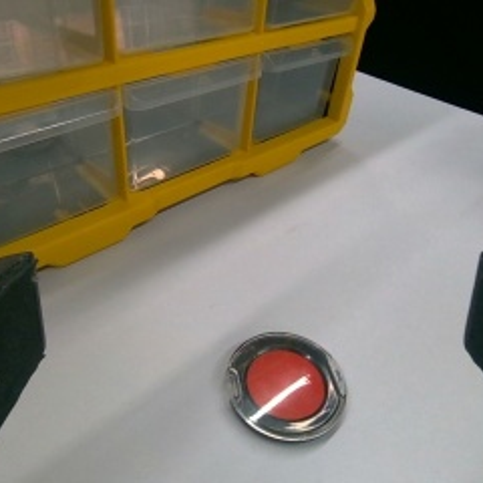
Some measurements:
check: width of the red disc < 60 mm? Yes or no?
yes
Looking at this photo, what's the depth of the red disc? Tell me briefly.
Seen from the camera, the red disc lies at a depth of 225 mm.
